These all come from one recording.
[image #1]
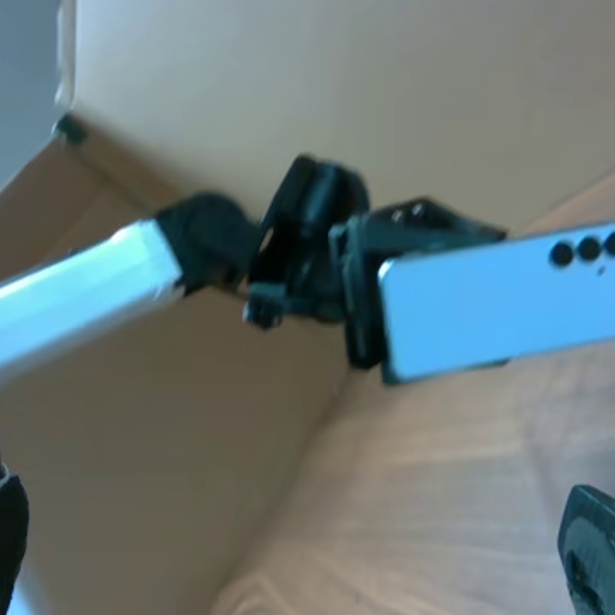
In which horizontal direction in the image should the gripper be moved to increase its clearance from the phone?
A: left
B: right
A
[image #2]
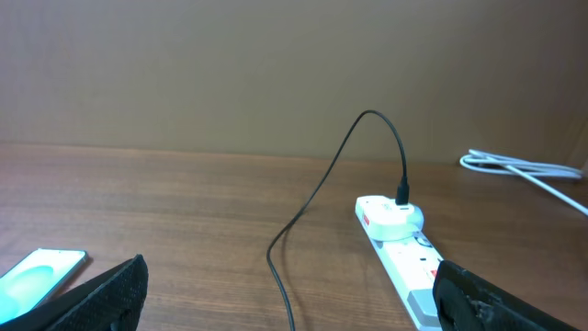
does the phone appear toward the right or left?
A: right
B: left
B
